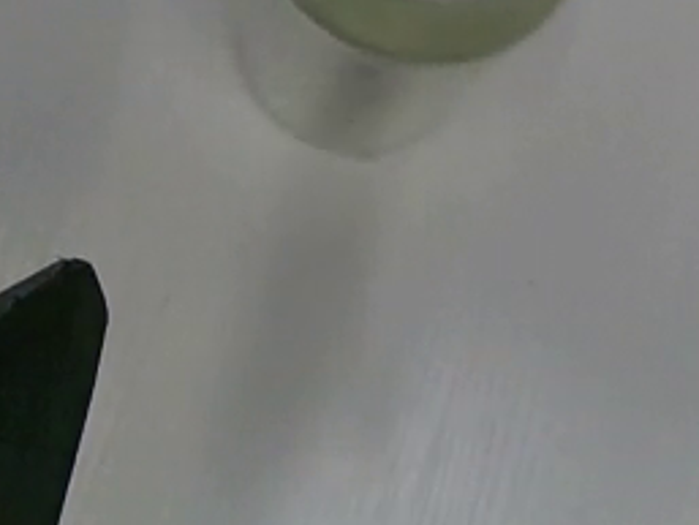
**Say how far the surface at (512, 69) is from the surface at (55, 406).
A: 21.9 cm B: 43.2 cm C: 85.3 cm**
A: 21.9 cm

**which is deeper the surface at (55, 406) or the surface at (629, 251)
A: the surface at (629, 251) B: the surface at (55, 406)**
A: the surface at (629, 251)

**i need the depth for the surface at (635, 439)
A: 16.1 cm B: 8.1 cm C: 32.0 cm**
C: 32.0 cm

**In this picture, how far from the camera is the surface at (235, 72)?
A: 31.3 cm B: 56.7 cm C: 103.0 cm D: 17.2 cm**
A: 31.3 cm

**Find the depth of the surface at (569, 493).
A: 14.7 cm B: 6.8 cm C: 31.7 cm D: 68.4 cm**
C: 31.7 cm

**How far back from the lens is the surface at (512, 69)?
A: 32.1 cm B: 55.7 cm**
A: 32.1 cm

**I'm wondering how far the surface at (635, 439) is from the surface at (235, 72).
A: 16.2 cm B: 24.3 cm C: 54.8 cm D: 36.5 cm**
A: 16.2 cm

